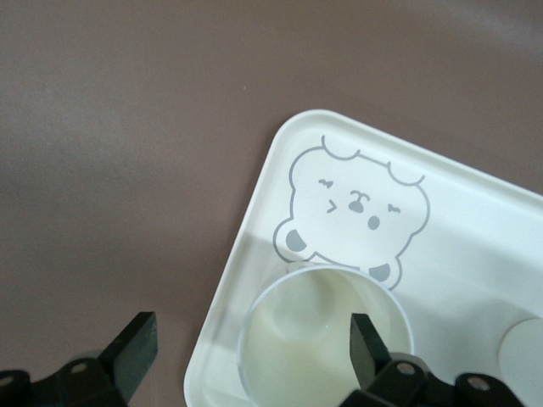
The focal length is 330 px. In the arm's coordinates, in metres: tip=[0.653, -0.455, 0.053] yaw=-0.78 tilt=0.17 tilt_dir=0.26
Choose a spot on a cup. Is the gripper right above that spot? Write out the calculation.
Cup: at (315, 339)
Going straight down, the gripper lands at: (252, 310)
Offset right in the picture ≈ 0.042 m
Offset up in the picture ≈ -0.024 m
Picture right, in the arm's axes = (cos(yaw), sin(yaw)) = (cos(-0.78), sin(-0.78)) = (0.711, -0.703)
Picture up, in the arm's axes = (-sin(yaw), cos(yaw)) = (0.703, 0.711)
Move = offset right × picture right + offset up × picture up = 0.042 × (0.711, -0.703) + (-0.024) × (0.703, 0.711) = (0.013, -0.047) m
Target = tip + move = (0.653, -0.455) + (0.013, -0.047) = (0.666, -0.502) m
Length of the move = √(0.013² + (-0.047)²) = 0.049 m
Lined up (within 0.02 m)? 0.049 ≥ 0.02, so no
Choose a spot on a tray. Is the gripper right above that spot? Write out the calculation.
Tray: at (475, 221)
Going straight down, the gripper lands at: (252, 310)
Offset right in the picture ≈ 0.160 m
Offset up in the picture ≈ 0.053 m
Picture right, in the arm's axes = (cos(yaw), sin(yaw)) = (cos(-0.78), sin(-0.78)) = (0.711, -0.703)
Picture up, in the arm's axes = (-sin(yaw), cos(yaw)) = (0.703, 0.711)
Move = offset right × picture right + offset up × picture up = 0.160 × (0.711, -0.703) + 0.053 × (0.703, 0.711) = (0.151, -0.075) m
Target = tip + move = (0.653, -0.455) + (0.151, -0.075) = (0.804, -0.530) m
Length of the move = √(0.151² + (-0.075)²) = 0.169 m
Lined up (within 0.02 m)? 0.169 ≥ 0.02, so no
